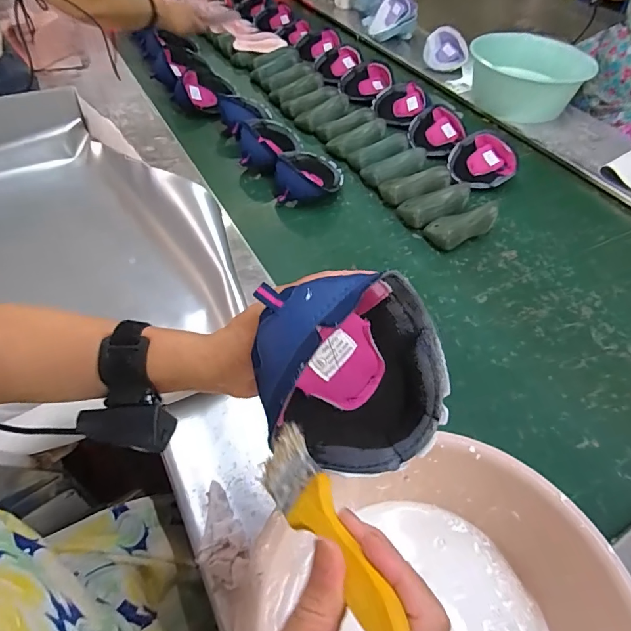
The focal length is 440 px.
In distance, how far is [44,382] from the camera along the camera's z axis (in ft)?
1.138

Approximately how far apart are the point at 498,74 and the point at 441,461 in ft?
3.818

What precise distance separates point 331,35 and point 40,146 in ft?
3.323

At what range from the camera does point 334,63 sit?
132.2 cm

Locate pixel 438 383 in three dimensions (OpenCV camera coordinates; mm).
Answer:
(92, 50, 329)

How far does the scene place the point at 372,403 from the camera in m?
0.354

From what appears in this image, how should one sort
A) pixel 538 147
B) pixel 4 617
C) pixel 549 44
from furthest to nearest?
pixel 549 44 → pixel 538 147 → pixel 4 617

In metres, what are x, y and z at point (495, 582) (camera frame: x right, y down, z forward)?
(0.179, 0.265, 0.446)

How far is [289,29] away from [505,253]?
1.199 metres

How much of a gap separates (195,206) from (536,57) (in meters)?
1.066

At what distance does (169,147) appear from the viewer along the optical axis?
0.986 metres

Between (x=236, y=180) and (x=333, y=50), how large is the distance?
703 mm

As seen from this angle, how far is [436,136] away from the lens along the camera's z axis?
3.539 feet

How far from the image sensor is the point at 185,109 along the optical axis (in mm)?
1130

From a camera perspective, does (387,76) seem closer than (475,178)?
No

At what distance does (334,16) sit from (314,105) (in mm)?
890

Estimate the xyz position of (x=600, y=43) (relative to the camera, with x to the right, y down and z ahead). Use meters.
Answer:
(0.808, -0.773, 1.221)

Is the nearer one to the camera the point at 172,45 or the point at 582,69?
the point at 582,69

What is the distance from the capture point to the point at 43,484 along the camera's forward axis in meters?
0.493

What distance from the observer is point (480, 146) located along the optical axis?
100.0 cm

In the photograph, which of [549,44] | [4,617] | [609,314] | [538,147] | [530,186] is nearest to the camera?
[4,617]

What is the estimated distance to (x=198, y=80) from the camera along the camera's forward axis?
45.64 inches

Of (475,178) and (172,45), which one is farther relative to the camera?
(172,45)
